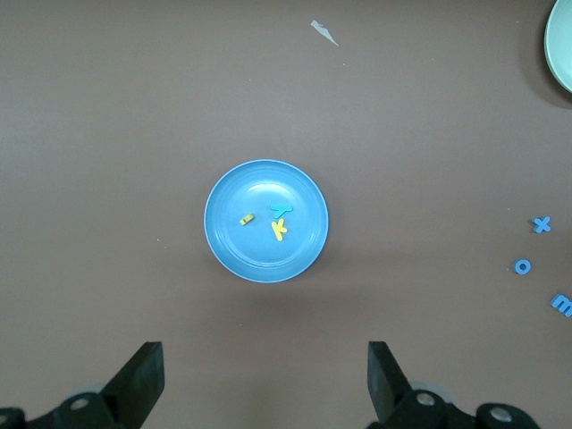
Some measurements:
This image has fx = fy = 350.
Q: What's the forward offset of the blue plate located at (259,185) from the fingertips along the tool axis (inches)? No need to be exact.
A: 16 in
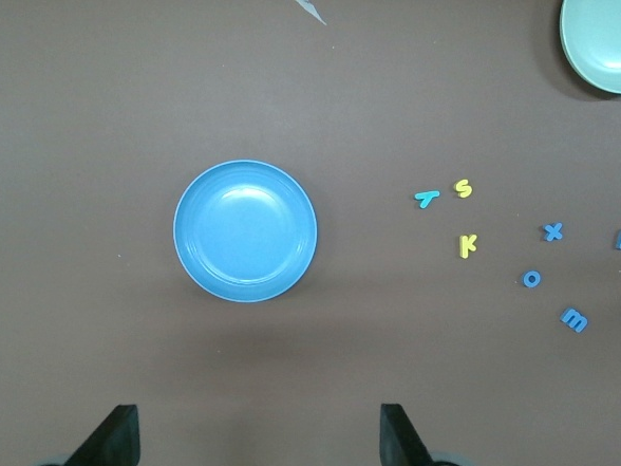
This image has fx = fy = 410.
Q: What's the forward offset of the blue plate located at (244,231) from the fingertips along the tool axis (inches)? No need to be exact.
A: 17 in
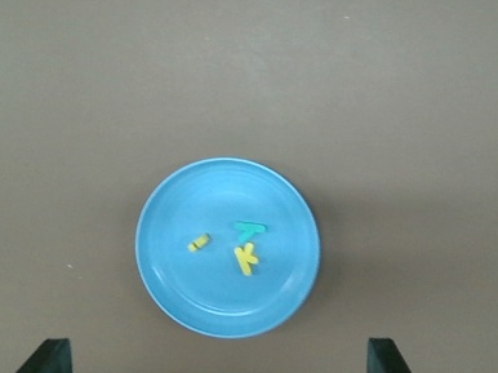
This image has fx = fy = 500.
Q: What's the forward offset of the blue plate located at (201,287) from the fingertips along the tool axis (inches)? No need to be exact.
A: 15 in
